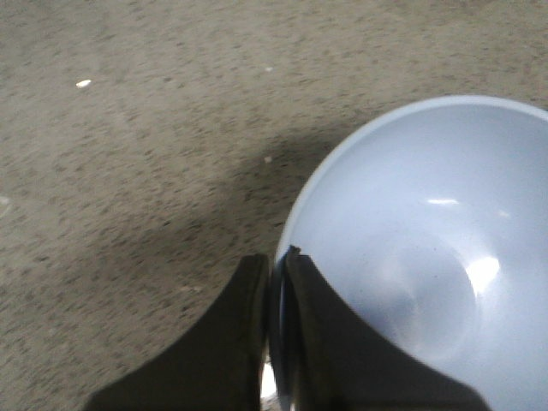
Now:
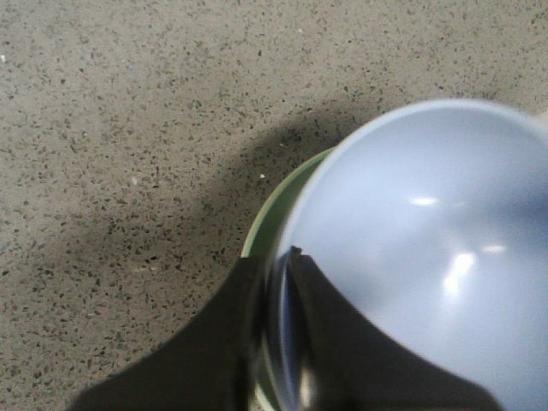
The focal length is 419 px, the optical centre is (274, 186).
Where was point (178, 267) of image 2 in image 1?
hidden
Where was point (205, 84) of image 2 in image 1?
[328, 85]
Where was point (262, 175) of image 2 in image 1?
hidden
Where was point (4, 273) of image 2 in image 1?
[168, 222]
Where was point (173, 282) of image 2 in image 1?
hidden
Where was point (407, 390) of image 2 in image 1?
on the gripper
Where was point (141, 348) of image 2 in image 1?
hidden
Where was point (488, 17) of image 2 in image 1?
out of view
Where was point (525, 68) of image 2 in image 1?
out of view
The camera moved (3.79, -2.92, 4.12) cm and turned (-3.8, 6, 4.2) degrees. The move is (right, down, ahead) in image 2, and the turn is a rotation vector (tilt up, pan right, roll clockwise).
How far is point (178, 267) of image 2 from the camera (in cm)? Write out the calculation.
Match in image 1: hidden, so can't triangulate
Depth ≈ 20.7 cm
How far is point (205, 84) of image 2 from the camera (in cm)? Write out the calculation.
Match in image 1: (328, 85)
Lens distortion: small
With the camera's turn undone = (328, 85) rotated by (3.8, -6, -4.2) degrees = (276, 54)
Parallax in x = 276 - 205 = 71 px
Pixels from centre = 276 - 274 = 2 px
Depth = (focal length × move right - pixels from centre × move ahead) / parallax = (419 × 3.79 - 2 × 4.12) / 71 = (1588.01 - 8.24) / 71 = 1579.77 / 71 = 22.3 cm
